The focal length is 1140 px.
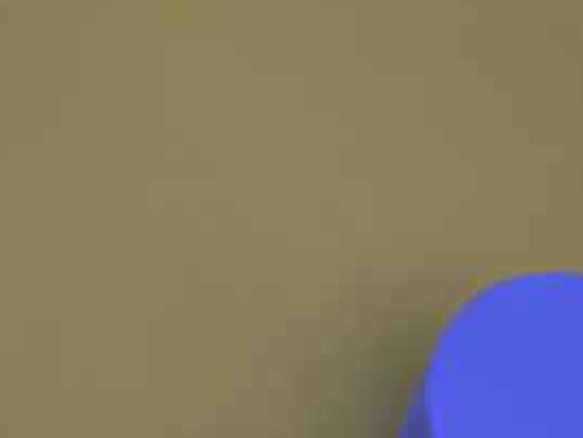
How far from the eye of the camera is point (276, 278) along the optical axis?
0.742ft

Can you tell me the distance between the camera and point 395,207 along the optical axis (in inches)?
9.22

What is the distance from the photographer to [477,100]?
246 millimetres

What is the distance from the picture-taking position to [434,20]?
0.836 feet

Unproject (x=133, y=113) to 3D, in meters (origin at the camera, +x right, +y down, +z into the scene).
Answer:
(-0.033, -0.022, 0.241)

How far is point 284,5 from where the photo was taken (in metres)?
0.255

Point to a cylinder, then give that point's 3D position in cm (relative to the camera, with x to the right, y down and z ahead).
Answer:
(549,434), at (3.8, 3.2, 16.6)

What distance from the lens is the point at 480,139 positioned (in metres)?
0.242

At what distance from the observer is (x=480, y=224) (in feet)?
0.765

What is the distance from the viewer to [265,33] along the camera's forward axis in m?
0.252
